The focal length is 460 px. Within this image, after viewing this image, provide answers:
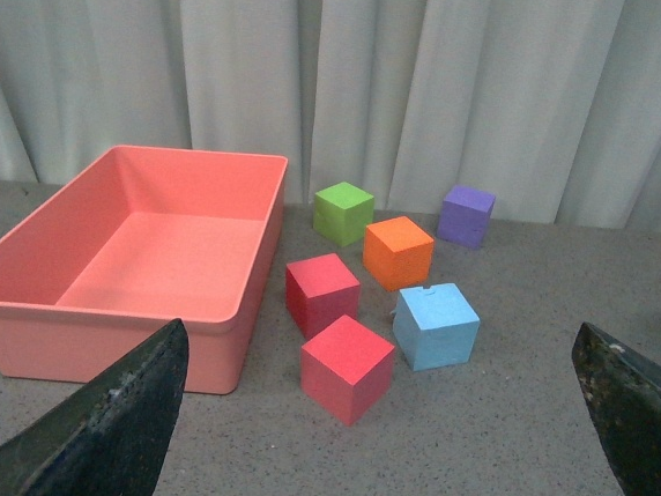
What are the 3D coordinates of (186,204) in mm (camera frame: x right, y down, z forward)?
(-210, -64, 677)

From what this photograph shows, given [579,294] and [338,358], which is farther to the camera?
[579,294]

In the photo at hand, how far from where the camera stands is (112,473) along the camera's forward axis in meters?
0.072

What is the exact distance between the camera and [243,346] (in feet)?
1.399

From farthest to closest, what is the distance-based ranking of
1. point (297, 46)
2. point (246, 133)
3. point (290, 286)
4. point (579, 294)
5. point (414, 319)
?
point (246, 133) → point (297, 46) → point (579, 294) → point (290, 286) → point (414, 319)

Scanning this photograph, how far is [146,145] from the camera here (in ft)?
2.329

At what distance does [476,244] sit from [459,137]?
15.7 cm

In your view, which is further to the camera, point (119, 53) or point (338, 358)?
point (119, 53)

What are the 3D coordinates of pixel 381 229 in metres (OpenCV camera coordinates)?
(0.063, -0.022, 0.564)

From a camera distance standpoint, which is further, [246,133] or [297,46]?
[246,133]

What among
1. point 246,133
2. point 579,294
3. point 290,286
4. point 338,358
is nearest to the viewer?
point 338,358

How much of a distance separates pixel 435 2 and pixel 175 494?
1.937 ft

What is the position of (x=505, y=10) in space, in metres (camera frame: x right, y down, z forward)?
(0.223, -0.301, 0.583)

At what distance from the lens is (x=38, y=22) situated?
0.651 m

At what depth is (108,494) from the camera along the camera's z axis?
0.234ft

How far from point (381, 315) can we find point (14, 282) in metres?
0.375

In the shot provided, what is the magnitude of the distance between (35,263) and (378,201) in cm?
47.8

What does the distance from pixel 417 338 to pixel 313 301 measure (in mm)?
107

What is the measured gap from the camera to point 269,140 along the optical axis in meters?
0.699

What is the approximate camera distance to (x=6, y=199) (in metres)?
0.718

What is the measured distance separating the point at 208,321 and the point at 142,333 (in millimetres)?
60

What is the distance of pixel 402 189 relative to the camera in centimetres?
71.5

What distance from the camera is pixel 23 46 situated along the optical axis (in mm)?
669
